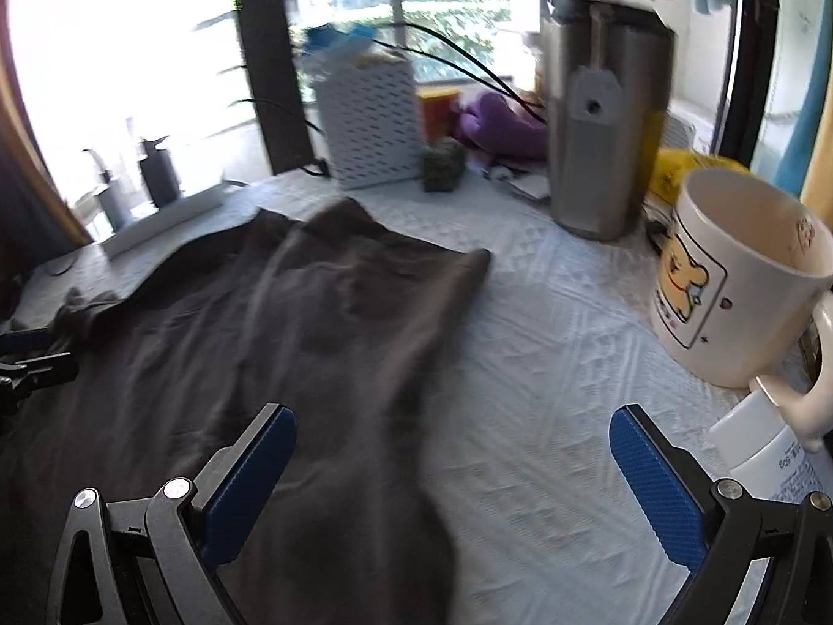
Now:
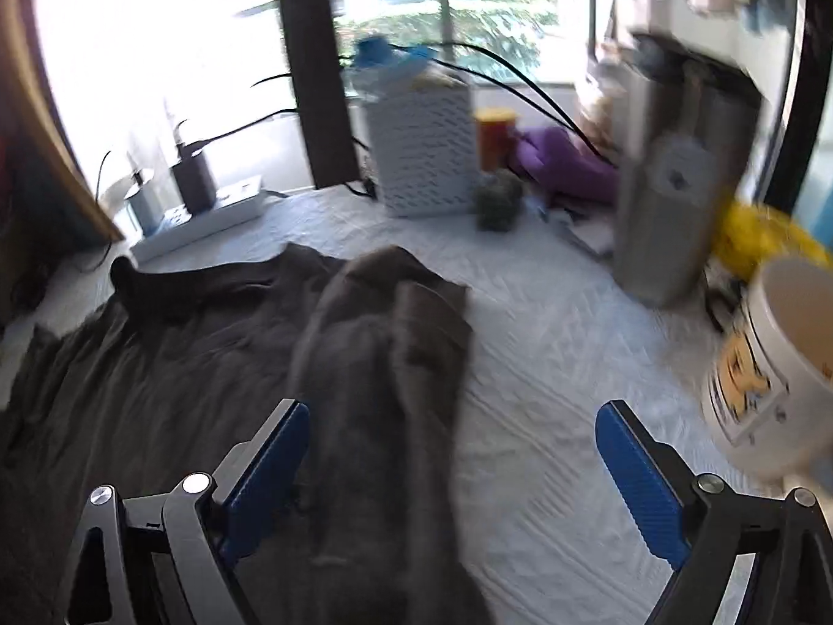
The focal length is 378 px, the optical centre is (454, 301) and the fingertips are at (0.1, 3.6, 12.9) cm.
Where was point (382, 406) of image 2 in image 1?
[331, 333]
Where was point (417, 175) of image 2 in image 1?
[365, 146]
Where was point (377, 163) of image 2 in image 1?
[328, 140]
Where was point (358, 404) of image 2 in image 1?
[308, 332]
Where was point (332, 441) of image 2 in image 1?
[283, 366]
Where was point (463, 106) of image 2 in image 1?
[405, 79]
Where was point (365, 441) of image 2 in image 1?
[316, 362]
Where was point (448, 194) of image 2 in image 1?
[395, 163]
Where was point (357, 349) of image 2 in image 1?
[308, 287]
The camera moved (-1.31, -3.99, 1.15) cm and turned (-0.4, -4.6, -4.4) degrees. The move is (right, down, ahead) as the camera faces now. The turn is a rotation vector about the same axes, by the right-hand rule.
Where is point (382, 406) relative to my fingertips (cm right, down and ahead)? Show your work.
Match in image 1: (331, 333)
Lens distortion: small
Corrected for the turn = (331, 333) rotated by (0.4, 4.6, 4.4) degrees = (362, 321)
Parallax in y = 321 - 406 = -85 px
Pixels from centre = 321 - 301 = 20 px
Depth = (focal length * move down - pixels from centre * move ahead) / parallax = (378 * (-3.99) - 20 * 1.15) / (-85) = (-1508.22 - 23) / (-85) = -1531.22 / (-85) = 18.0 cm
Right of the camera: about -3.6 cm
Down from the camera: about 5.2 cm
Offset = (right, down, depth) - fingertips = (-3.6, 5.2, 18.0) - (0.1, 3.6, 12.9) = (-3.7, 1.6, 5.1) cm
If I closed now, would that point be between the fingertips? no
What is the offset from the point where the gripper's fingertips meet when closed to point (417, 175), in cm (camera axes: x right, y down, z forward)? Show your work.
Match in image 1: (365, 146)
Lens distortion: too large to triangulate
Estimated depth: about 31.0 cm
Right of the camera: about -3.2 cm
Down from the camera: about -10.8 cm
Offset = (right, down, depth) - fingertips = (-3.2, -10.8, 31.0) - (0.1, 3.6, 12.9) = (-3.3, -14.4, 18.1) cm
If I closed now, would that point be between the fingertips? no
